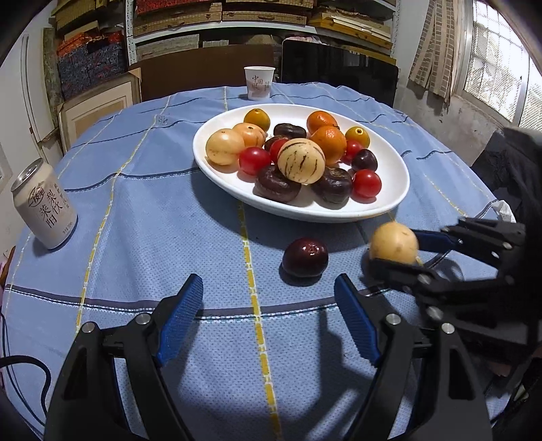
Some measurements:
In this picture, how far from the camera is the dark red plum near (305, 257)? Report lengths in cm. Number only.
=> 13.3
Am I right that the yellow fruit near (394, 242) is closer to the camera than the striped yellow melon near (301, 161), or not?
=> Yes.
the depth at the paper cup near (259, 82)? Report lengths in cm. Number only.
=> 39.5
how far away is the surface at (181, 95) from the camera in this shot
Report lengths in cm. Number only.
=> 45.9
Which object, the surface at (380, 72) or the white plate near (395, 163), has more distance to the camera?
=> surface at (380, 72)
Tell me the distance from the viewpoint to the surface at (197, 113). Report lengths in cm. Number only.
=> 36.6
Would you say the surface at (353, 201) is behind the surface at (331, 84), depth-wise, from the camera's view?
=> No.
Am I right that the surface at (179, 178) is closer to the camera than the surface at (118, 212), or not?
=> No.
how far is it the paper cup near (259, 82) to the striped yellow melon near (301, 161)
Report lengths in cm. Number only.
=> 36.5
